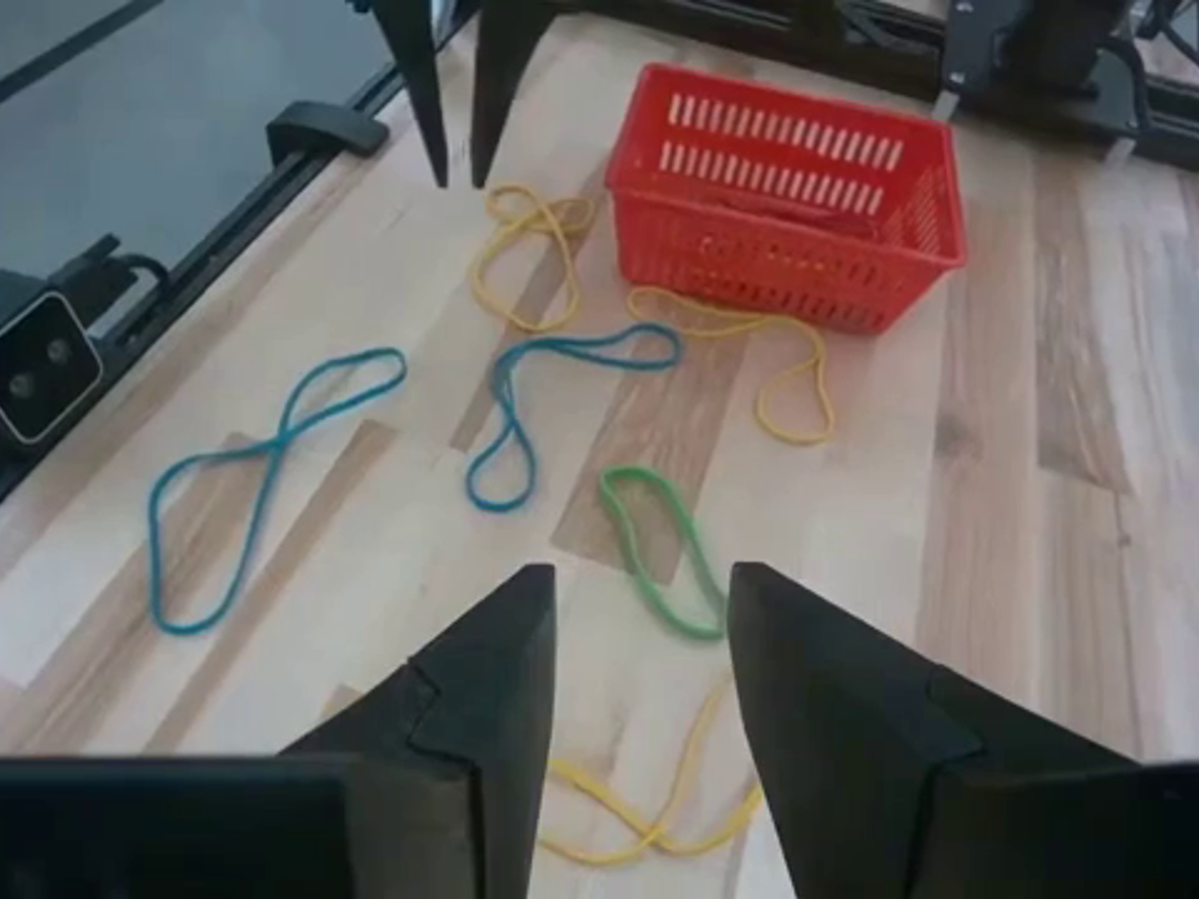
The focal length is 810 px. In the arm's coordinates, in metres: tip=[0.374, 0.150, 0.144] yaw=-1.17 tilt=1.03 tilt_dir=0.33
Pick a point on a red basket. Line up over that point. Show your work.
Red basket: at (783, 188)
Where the gripper would land: (544, 859)
Offset right in the picture ≈ 0.117 m
Offset up in the picture ≈ 0.324 m
Picture right, in the arm's axes = (cos(yaw), sin(yaw)) = (cos(-1.17), sin(-1.17)) = (0.390, -0.921)
Picture up, in the arm's axes = (-sin(yaw), cos(yaw)) = (0.921, 0.390)
Move = offset right · picture right + offset up · picture up = 0.117 · (0.390, -0.921) + 0.324 · (0.921, 0.390) = (0.344, 0.019) m
Goal = tip + move = (0.374, 0.150) + (0.344, 0.019) = (0.718, 0.169) m
Length of the move = √(0.344² + 0.019²) = 0.345 m
Already lined up (within 0.02 m)? 0.345 ≥ 0.02, so no
